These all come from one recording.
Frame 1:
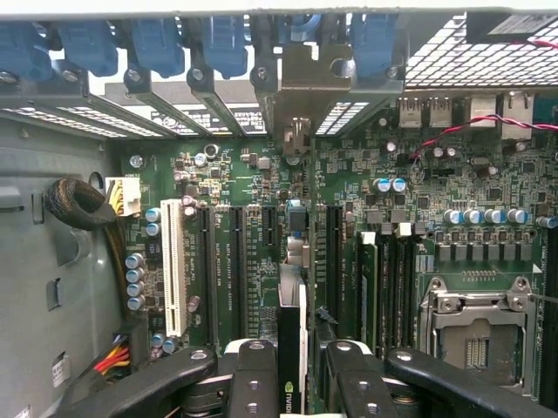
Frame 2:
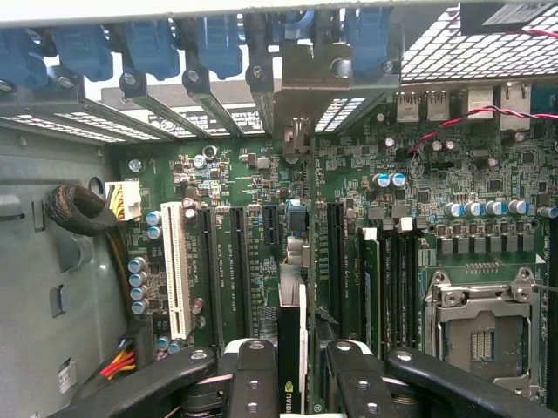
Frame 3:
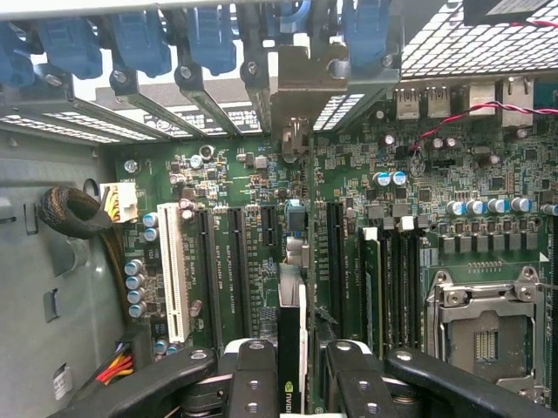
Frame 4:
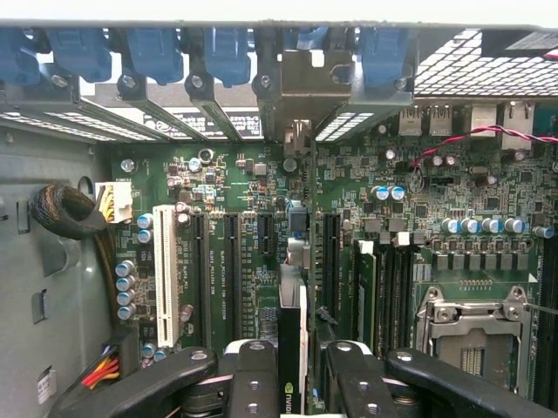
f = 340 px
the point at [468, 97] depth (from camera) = 0.177 metres
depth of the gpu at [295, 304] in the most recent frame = 0.139 metres
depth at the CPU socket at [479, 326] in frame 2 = 0.223 metres
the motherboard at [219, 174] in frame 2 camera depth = 0.219 metres
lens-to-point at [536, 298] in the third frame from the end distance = 0.222 metres
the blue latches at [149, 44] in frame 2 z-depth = 0.092 metres
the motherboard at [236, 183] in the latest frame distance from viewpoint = 0.213 metres
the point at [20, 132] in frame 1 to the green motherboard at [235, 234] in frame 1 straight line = 0.121 metres
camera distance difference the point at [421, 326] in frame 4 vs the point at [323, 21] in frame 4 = 0.157 metres
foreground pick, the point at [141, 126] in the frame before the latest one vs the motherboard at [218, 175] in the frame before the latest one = The point at [141, 126] in the frame before the latest one
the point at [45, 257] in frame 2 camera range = 0.159 metres
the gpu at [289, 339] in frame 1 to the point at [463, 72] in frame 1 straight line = 0.139 metres
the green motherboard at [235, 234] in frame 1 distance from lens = 0.219 metres
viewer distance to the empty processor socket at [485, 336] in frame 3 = 0.220 metres
